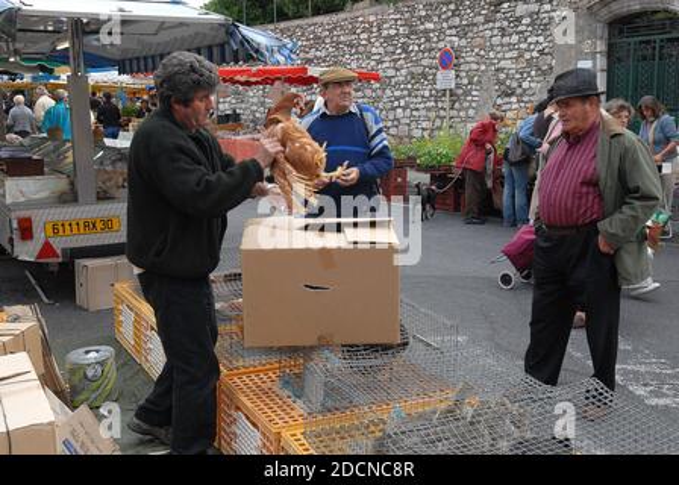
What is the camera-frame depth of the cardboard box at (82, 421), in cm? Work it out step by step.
Opposite edges: (45, 387), (119, 453)
True span across the view ≈ 42.6 cm
Apparent span = √((119 - 45)² + (453 - 387)²) = 99 px
Focal length ≈ 710 px
Depth = focal length × true span / apparent span = 710 × 42.6 / 99 = 305.5 cm
